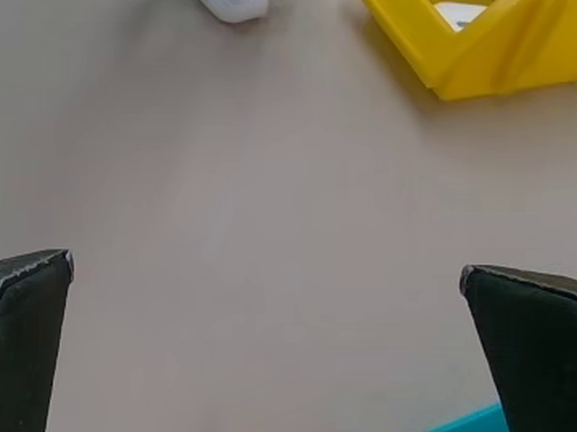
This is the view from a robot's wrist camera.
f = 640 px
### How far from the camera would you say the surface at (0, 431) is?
0.065 metres.

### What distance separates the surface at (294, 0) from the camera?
0.415 metres.

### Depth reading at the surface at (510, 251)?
0.302 metres.

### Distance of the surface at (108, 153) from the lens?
0.307 metres.

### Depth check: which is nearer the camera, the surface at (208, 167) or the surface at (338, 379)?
The surface at (338, 379).

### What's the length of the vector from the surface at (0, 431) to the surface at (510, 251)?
0.272 metres.

